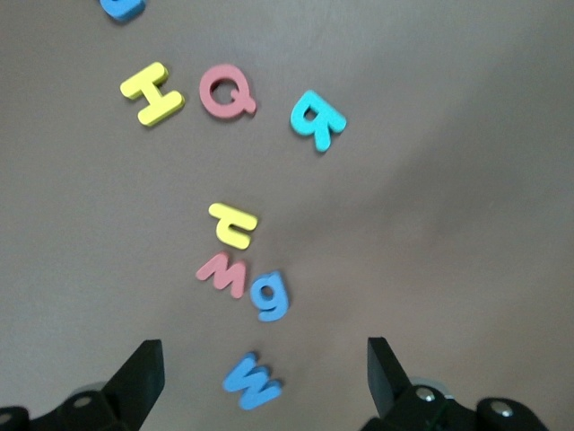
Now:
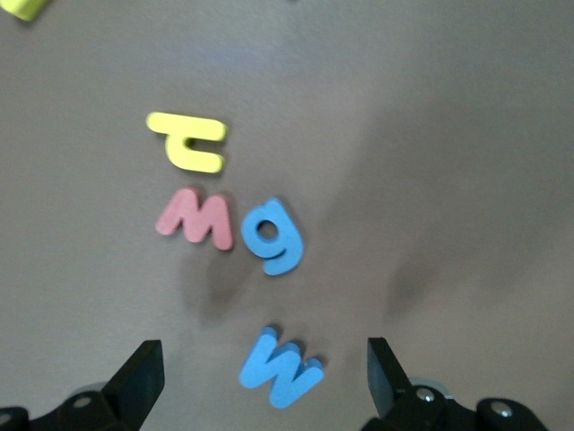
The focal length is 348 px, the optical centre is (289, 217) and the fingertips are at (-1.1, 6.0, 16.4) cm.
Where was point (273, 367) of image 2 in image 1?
[247, 381]
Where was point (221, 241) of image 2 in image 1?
[235, 292]
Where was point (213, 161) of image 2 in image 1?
[244, 242]
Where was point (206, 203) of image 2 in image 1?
[233, 266]
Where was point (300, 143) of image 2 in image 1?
[301, 240]
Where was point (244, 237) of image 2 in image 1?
[251, 292]
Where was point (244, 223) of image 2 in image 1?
[253, 283]
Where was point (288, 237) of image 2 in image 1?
[279, 299]
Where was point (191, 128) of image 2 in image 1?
[235, 218]
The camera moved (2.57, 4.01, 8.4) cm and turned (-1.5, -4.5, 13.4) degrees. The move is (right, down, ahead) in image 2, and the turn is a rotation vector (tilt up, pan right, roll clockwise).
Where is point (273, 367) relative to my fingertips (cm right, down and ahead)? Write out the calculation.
Match in image 1: (247, 381)
Lens distortion: small
With the camera's turn undone = (247, 381) rotated by (1.5, 4.5, -13.4) degrees = (312, 372)
Disparity in x = 312 − 273 = 39 px
Pixels from centre = 312 − 289 = 23 px
Depth = (focal length × move right − pixels from centre × move ahead) / disparity = (348 × 2.57 − 23 × 8.4) / 39 = (894.36 − 193.2) / 39 = 701.16 / 39 = 18.0 cm
Right of the camera = (x − centre x) × depth / focal length = (273 − 289) × 18.0 / 348 = -0.8 cm
Down from the camera = (y − centre y) × depth / focal length = (367 − 217) × 18.0 / 348 = 7.8 cm
Offset = (right, down, depth) − fingertips = (-0.8, 7.8, 18.0) − (-1.1, 6.0, 16.4) = (0.3, 1.8, 1.6) cm
Between the fingers? no
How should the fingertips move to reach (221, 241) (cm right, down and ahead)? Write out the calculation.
Match in image 1: (235, 292)
Lens distortion: small
With the camera's turn undone = (235, 292) rotated by (1.5, 4.5, -13.4) degrees = (280, 289)
Disparity in x = 280 − 221 = 59 px
Pixels from centre = 280 − 289 = -9 px
Depth = (focal length × move right − pixels from centre × move ahead) / disparity = (348 × 2.57 − (-9) × 8.4) / 59 = (894.36 − (-75.6)) / 59 = 969.96 / 59 = 16.4 cm
Right of the camera = (x − centre x) × depth / focal length = (221 − 289) × 16.4 / 348 = -3.2 cm
Down from the camera = (y − centre y) × depth / focal length = (241 − 217) × 16.4 / 348 = 1.1 cm
Offset = (right, down, depth) − fingertips = (-3.2, 1.1, 16.4) − (-1.1, 6.0, 16.4) = (-2.1, -4.9, 0.0) cm
Between the fingers? no
